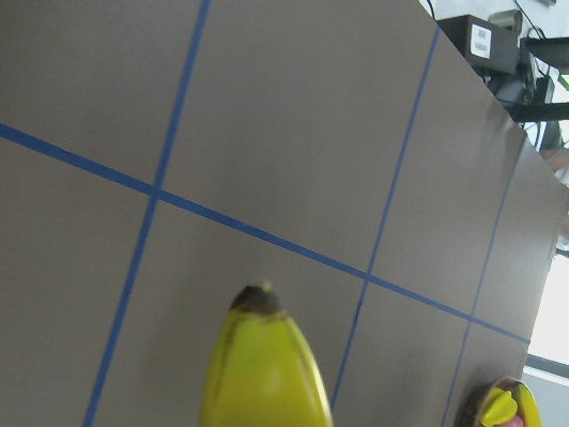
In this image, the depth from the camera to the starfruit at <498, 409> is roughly 104.3 cm.
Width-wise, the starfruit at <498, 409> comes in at 6.6 cm.
